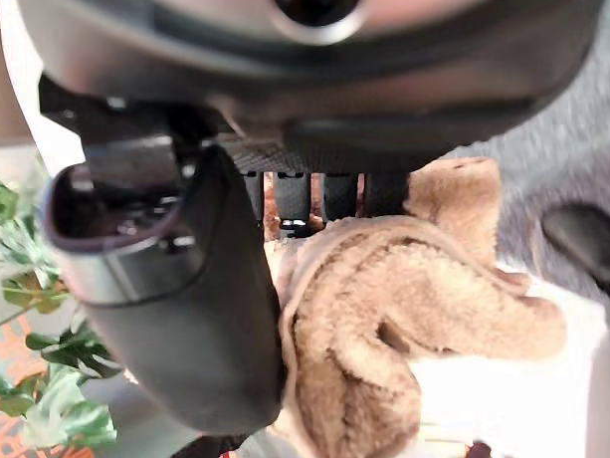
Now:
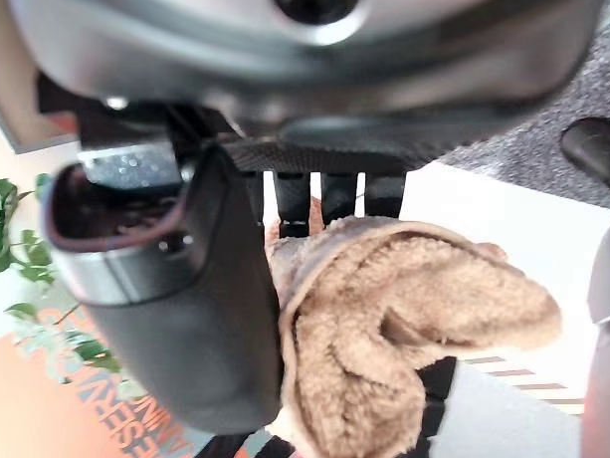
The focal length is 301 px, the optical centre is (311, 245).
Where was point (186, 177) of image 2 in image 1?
moved
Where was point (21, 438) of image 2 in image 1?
out of view
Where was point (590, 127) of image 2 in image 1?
[576, 214]
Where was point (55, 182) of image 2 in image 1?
on the gripper
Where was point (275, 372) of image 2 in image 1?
moved
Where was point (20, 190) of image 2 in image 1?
out of view
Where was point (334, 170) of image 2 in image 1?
on the gripper
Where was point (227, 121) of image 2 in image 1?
on the gripper
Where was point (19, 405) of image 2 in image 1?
out of view
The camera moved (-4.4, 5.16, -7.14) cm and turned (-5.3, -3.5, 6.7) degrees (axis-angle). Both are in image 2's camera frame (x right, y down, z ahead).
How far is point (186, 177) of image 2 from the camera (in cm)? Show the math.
Same point in image 1: it moved, so can't triangulate
Depth by eye ≈ 5.7 cm
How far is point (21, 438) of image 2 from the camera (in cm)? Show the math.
Same point in image 1: out of view, so can't triangulate
Depth by eye ≈ 94.9 cm
